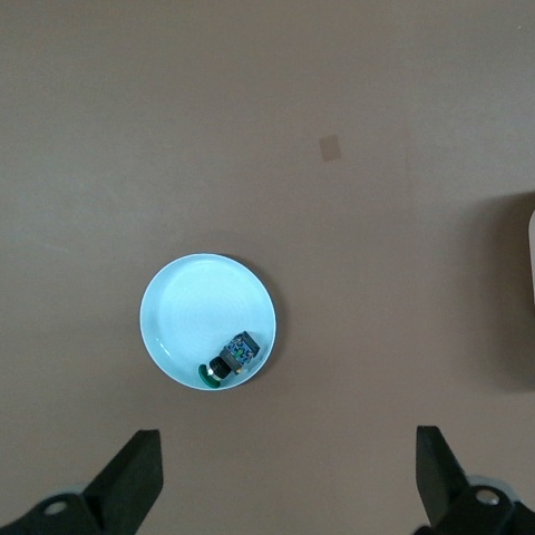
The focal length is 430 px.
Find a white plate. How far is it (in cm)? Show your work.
Pixel: (205, 298)
Edge pixels: (140, 322), (275, 322)
Apparent size = 275 - 140 = 135 px
True size ≈ 18.6 cm
Distance = focal length * true size / apparent size = 430 * 18.6 / 135 = 59.2 cm
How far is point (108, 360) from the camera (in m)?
0.612
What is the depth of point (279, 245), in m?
0.571
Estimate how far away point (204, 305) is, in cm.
58.7
